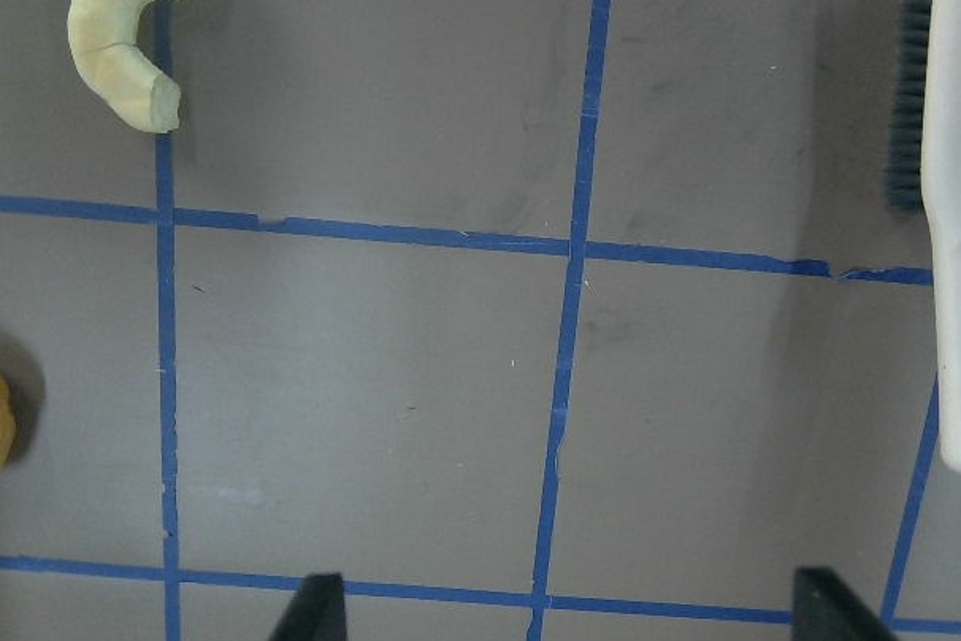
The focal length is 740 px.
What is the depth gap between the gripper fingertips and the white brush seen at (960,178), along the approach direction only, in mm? 233 mm
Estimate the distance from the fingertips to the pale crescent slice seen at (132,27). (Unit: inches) 15.0 in
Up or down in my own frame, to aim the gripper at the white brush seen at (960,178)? up
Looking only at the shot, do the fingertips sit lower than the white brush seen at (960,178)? yes
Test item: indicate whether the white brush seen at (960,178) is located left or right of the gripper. right
